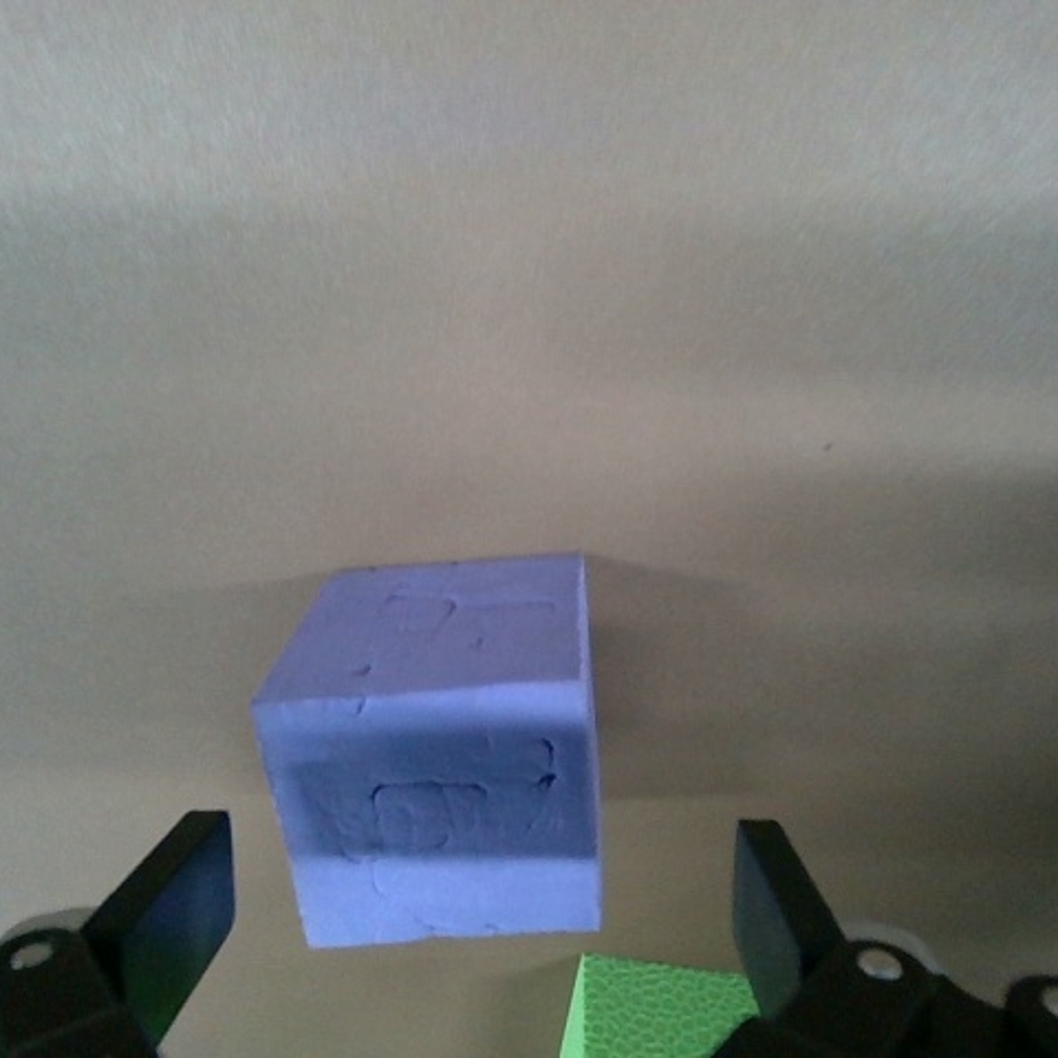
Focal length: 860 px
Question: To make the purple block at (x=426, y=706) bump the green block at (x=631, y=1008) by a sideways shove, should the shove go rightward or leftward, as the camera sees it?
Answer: rightward

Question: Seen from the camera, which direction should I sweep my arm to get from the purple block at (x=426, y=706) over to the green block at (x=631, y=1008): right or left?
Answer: right

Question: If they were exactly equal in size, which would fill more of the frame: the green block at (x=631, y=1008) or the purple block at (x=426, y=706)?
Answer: the purple block

